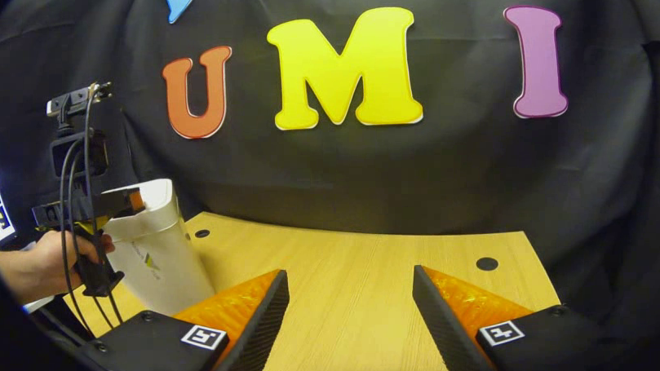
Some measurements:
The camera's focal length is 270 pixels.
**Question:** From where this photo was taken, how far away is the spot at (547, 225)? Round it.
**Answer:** Roughly 55 centimeters

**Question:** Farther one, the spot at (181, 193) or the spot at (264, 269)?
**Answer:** The spot at (181, 193)

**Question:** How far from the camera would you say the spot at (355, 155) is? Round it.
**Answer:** Roughly 61 centimeters

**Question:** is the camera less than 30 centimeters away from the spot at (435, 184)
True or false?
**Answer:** False

